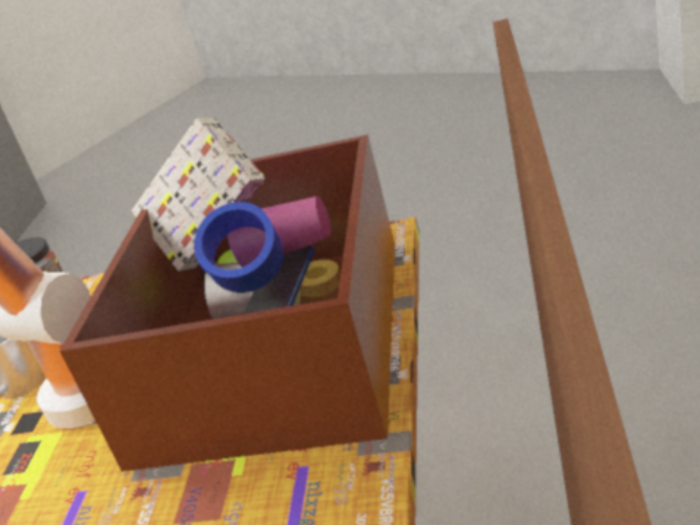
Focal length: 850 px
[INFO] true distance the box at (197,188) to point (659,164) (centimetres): 205.9
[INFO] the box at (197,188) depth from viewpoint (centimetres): 105.6
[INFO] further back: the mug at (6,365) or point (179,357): mug at (6,365)
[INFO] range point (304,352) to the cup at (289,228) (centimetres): 23.4
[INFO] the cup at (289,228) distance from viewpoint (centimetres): 101.7
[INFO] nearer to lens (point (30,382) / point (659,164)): point (30,382)
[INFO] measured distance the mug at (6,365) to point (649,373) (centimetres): 141.3
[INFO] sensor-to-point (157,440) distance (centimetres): 89.7
